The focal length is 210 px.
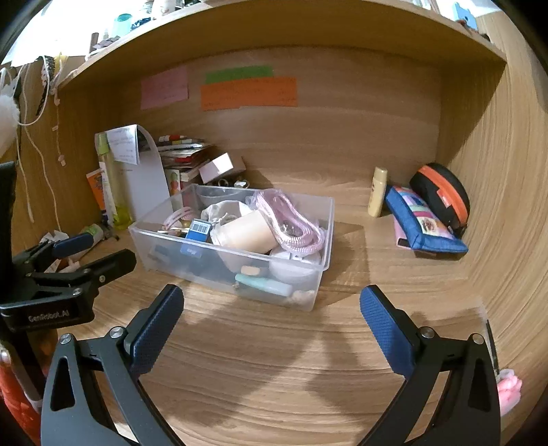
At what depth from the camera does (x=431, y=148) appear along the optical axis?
13.25 inches

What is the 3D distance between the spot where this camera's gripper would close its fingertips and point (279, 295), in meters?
0.101

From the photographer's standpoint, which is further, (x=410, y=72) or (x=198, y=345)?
(x=410, y=72)

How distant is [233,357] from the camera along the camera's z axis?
17.8 cm

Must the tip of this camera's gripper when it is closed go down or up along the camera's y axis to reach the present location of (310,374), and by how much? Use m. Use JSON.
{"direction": "down", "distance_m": 0.098}

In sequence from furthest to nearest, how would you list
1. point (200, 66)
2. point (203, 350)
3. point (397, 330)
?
point (200, 66)
point (203, 350)
point (397, 330)

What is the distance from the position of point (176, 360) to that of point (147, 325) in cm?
14.6

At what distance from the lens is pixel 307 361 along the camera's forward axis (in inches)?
6.77

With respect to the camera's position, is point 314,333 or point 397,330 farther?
point 314,333

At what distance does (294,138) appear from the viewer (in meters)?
0.402

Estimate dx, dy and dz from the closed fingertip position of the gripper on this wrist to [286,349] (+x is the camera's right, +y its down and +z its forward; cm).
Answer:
(1.4, 8.3, 5.6)

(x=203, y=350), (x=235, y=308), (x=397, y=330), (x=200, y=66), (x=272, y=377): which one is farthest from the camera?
(x=200, y=66)

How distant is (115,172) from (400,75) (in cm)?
61.5

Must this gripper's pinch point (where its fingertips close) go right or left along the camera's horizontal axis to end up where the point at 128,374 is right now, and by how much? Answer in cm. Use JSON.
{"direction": "left", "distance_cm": 4.5}

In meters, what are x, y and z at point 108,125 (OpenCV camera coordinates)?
(-0.422, -0.267, 0.379)

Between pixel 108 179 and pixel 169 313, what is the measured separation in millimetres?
397

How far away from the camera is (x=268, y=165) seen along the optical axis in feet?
1.446

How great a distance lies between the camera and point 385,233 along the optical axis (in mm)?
354

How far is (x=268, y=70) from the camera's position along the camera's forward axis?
0.334m

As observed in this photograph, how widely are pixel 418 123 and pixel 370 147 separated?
12.8 centimetres

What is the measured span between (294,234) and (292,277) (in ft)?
0.166

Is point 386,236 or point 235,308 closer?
point 235,308

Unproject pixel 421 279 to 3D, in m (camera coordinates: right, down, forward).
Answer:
(0.221, 0.075, 0.246)

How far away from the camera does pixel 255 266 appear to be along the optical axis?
207mm

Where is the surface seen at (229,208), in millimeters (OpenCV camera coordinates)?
(-59, -30, 305)

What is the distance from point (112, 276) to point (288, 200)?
0.764 feet

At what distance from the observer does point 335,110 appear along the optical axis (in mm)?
356
